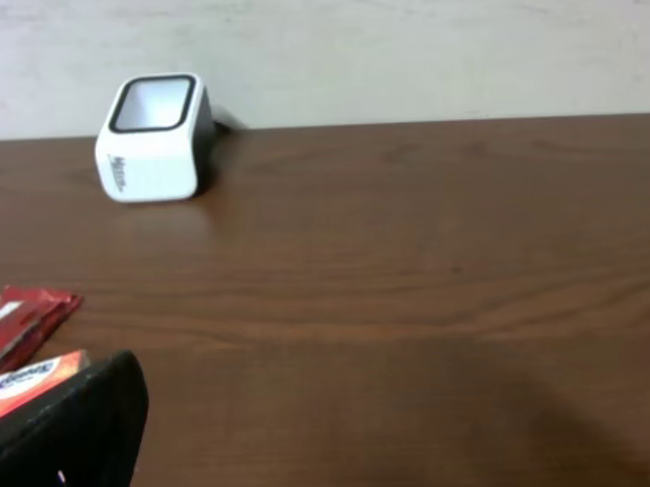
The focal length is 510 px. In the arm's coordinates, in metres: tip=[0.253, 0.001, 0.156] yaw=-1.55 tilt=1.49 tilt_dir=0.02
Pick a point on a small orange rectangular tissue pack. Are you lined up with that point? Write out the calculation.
Small orange rectangular tissue pack: pixel (10, 390)
Where the gripper would land if lowered vertically: below the picture
Offset right in the picture ~ -0.203 m
Offset up in the picture ~ 0.114 m
Picture right, in the arm's axes = (cos(yaw), sin(yaw)) = (cos(-1.55), sin(-1.55)) = (0.021, -1.000)
Picture up, in the arm's axes = (-sin(yaw), cos(yaw)) = (1.000, 0.021)
Move = offset right * picture right + offset up * picture up = -0.203 * (0.021, -1.000) + 0.114 * (1.000, 0.021) = (0.110, 0.205) m
Goal = tip + move = (0.253, 0.001) + (0.110, 0.205) = (0.363, 0.206) m
Distance to move = sqrt(0.110**2 + 0.205**2) = 0.233 m
Lined up (within 0.02 m)? 0.233 >= 0.02, so no
